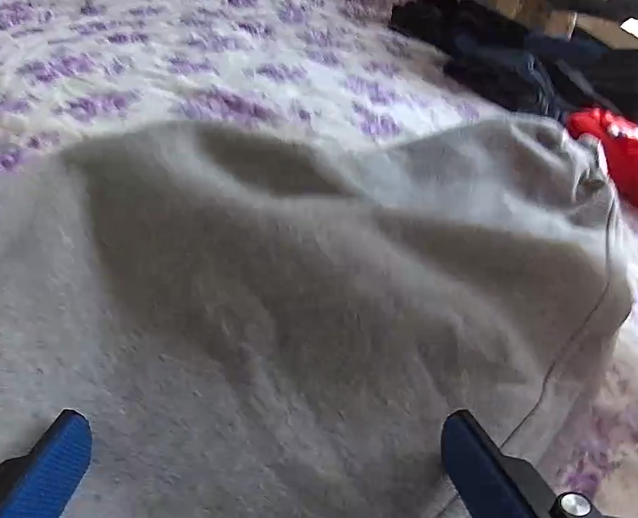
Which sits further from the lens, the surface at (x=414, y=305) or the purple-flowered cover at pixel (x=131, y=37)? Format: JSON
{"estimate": "purple-flowered cover at pixel (x=131, y=37)"}
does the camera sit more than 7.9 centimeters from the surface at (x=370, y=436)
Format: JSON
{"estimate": true}
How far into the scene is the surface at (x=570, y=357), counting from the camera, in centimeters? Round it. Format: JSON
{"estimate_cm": 14}
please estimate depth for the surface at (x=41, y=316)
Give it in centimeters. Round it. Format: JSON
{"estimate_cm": 10}
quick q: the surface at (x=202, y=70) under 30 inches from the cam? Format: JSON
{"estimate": true}
